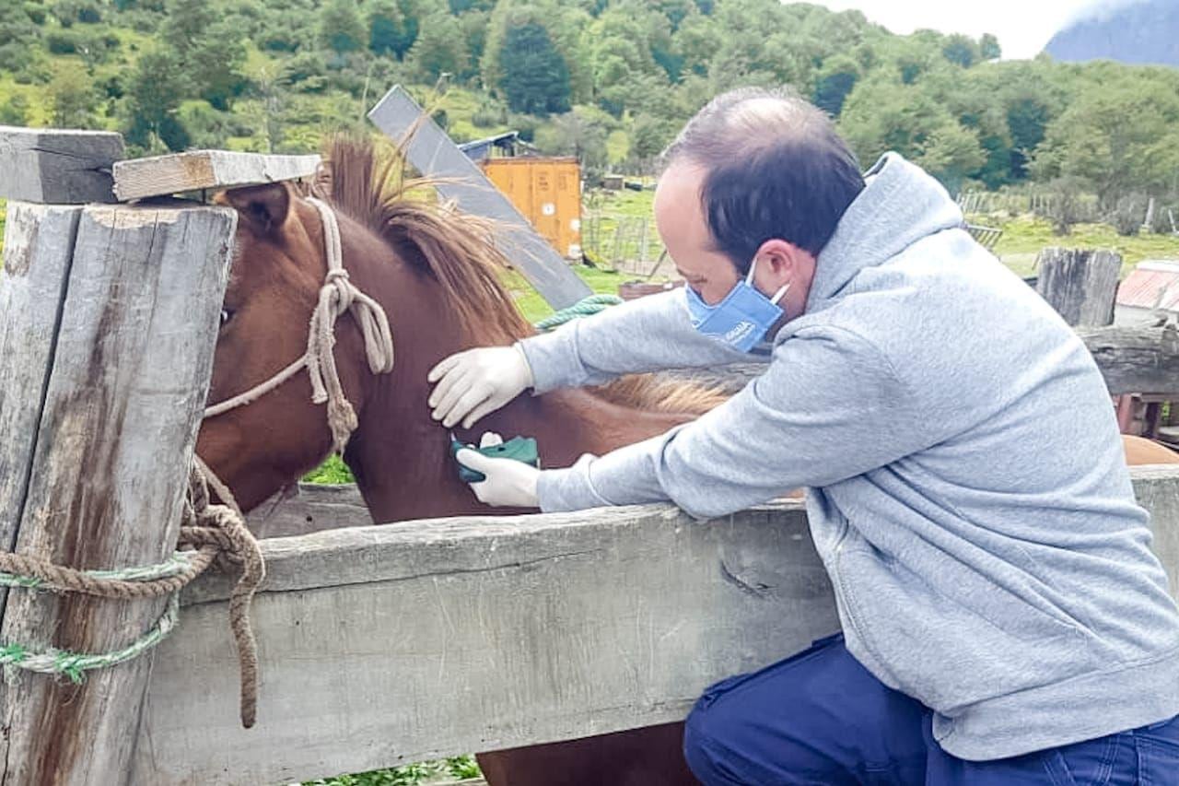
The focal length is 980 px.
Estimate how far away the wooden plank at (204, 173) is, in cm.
100.1
